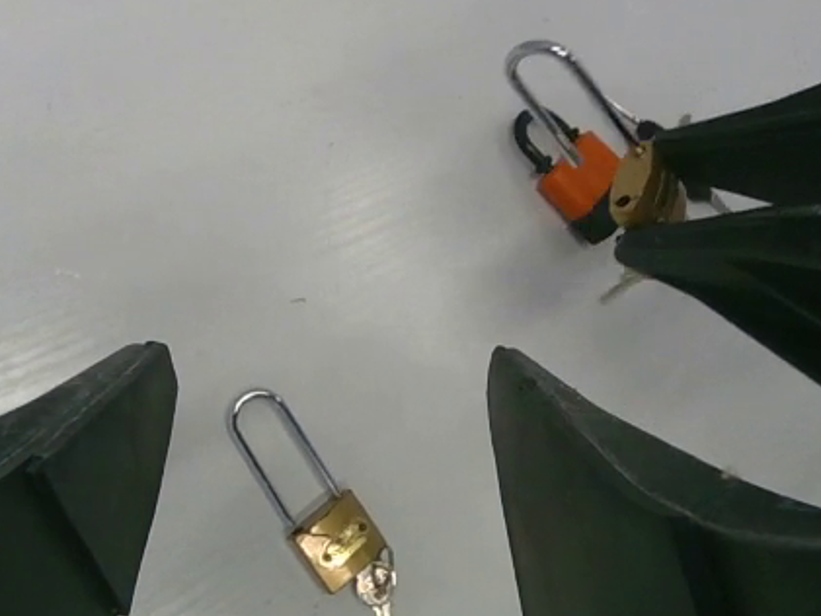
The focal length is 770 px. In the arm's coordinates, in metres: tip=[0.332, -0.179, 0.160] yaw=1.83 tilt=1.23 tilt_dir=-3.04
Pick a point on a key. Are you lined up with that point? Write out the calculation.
Key: pixel (375, 579)
Going straight down, the gripper lands at: (175, 429)
Gap right in the picture ≈ 0.080 m
Gap up in the picture ≈ -0.053 m
Picture right, in the arm's axes = (cos(yaw), sin(yaw)) = (cos(1.83), sin(1.83)) = (-0.256, 0.967)
Picture up, in the arm's axes = (-sin(yaw), cos(yaw)) = (-0.967, -0.256)
Move = gap right · picture right + gap up · picture up = 0.080 · (-0.256, 0.967) + (-0.053) · (-0.967, -0.256) = (0.031, 0.091) m
Goal = tip + move = (0.332, -0.179) + (0.031, 0.091) = (0.363, -0.088) m
Length of the move = √(0.031² + 0.091²) = 0.096 m
Lined up (within 0.02 m)? 0.096 ≥ 0.02, so no
